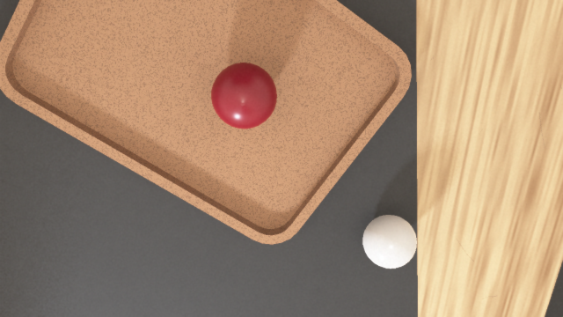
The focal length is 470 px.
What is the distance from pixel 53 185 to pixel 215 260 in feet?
0.414

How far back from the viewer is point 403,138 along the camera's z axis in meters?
0.321

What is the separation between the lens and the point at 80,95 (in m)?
0.302

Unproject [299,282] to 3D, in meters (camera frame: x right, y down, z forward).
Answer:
(0.014, 0.095, 0.361)

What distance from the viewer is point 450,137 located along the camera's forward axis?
32.2cm

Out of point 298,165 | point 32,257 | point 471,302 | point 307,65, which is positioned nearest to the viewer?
point 307,65

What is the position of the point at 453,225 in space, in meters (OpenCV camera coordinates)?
(0.127, 0.050, 0.347)

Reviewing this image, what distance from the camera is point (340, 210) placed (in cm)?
34.0

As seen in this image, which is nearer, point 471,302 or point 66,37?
point 66,37

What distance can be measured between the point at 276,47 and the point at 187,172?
104 millimetres

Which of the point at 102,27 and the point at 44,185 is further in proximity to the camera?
the point at 44,185

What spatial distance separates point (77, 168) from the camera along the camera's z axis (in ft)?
1.059

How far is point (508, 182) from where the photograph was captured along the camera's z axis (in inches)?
13.22

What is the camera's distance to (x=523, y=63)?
1.001 ft

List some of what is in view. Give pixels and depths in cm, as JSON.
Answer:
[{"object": "ball", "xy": [244, 95], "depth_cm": 26.4}, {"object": "tray", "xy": [167, 74], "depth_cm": 29.8}]

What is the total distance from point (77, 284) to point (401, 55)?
287mm

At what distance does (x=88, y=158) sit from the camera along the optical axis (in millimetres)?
320

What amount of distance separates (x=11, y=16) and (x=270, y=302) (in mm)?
266
